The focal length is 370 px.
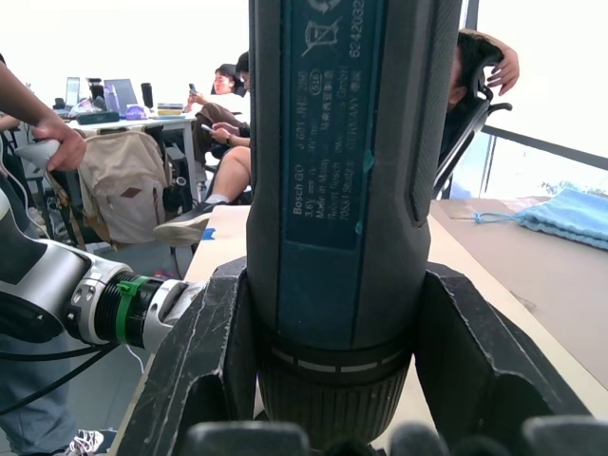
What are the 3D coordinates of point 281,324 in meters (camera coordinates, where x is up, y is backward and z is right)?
(-0.020, -0.074, -0.004)

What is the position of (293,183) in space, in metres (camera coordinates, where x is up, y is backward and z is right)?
(0.007, -0.064, -0.002)

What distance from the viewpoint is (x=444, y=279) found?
2.94 inches

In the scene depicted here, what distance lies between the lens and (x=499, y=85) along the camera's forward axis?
1132 mm

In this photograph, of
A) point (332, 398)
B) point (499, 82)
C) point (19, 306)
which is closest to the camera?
point (332, 398)

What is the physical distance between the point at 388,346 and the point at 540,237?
0.613m

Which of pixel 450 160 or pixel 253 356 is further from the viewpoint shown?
pixel 450 160

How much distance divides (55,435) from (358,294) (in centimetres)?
114.3

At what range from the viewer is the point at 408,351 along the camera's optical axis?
80 mm

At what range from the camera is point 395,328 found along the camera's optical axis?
7.3 centimetres

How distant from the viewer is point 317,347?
0.240 ft

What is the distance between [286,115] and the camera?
0.061 metres

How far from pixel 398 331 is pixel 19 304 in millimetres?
297

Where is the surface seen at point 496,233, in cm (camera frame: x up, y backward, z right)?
(-1.4, -59.2, 30.7)

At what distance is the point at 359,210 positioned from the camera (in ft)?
0.205

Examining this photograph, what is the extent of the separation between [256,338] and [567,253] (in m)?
0.590

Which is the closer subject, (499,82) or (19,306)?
(19,306)

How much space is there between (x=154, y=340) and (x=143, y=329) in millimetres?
11

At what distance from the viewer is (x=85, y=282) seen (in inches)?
11.48

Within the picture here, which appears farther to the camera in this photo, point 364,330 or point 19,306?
point 19,306

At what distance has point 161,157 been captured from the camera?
1.315 meters

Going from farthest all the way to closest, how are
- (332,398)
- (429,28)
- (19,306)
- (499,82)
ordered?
(499,82), (19,306), (332,398), (429,28)

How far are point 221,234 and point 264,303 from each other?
1.714ft
